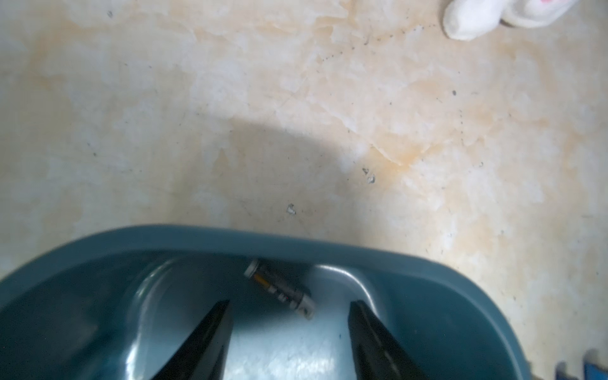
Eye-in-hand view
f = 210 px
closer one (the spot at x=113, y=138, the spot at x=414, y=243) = The spot at x=113, y=138.
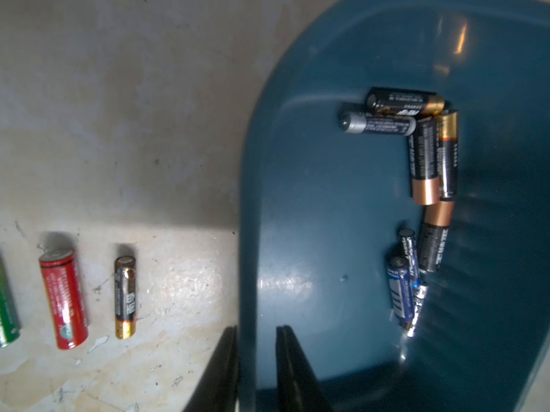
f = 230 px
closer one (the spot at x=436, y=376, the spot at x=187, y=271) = The spot at x=187, y=271.
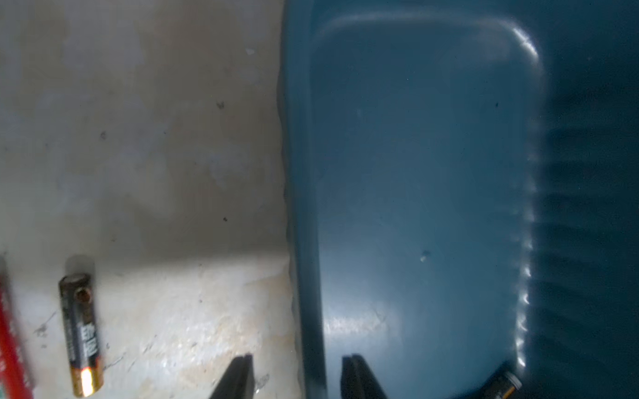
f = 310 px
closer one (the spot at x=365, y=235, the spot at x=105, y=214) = The spot at x=105, y=214.
